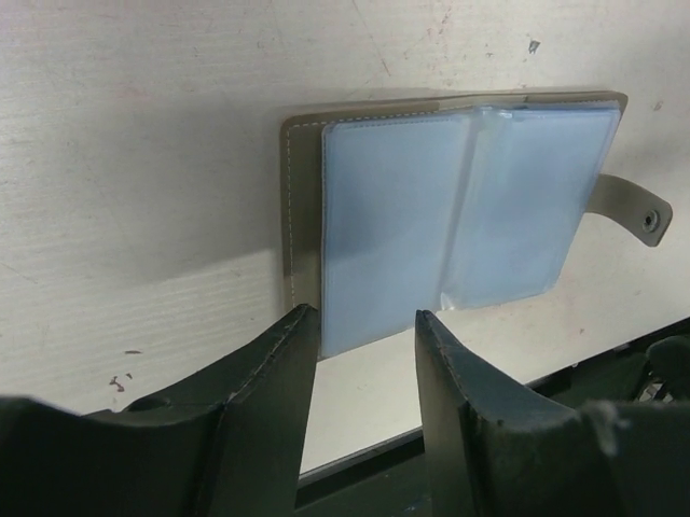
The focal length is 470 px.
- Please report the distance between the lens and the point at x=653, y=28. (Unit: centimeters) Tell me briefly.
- Estimated at 18.9 centimeters.
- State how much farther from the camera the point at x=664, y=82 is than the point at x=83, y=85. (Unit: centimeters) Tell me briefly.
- Close to 8.4 centimeters.
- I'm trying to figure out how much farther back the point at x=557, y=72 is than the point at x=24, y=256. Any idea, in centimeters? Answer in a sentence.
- The gap is 3.9 centimeters.
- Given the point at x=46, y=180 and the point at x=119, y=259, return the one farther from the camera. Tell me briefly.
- Farther: the point at x=119, y=259
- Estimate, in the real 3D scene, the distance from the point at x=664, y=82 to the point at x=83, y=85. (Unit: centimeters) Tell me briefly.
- roughly 23.7 centimeters
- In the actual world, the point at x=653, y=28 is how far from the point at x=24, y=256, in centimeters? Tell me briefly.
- 25.0 centimeters
